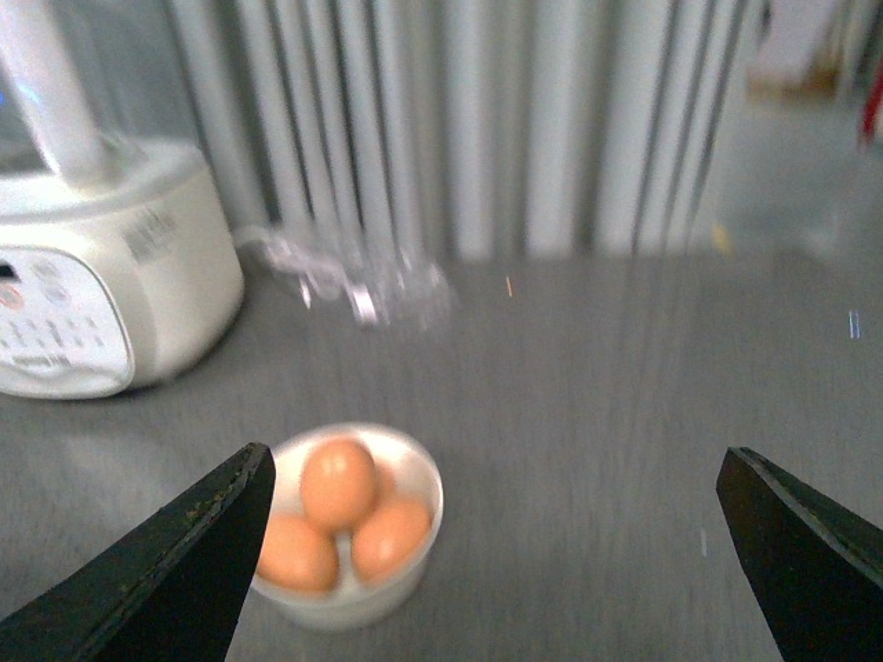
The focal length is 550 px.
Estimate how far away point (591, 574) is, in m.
0.295
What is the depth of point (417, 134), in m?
0.620
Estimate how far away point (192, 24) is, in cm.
52.3
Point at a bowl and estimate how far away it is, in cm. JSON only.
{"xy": [353, 606], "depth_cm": 26.1}
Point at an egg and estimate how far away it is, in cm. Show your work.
Location: (298, 557)
Opposite edges: (293, 590), (308, 521)
Size in the image = sqrt((308 - 293)**2 + (590 - 521)**2) = 71 px
Actual size ~ 3.4 cm
Distance = focal length * actual size / size in the image = 550 * 3.4 / 71 = 26.3 cm
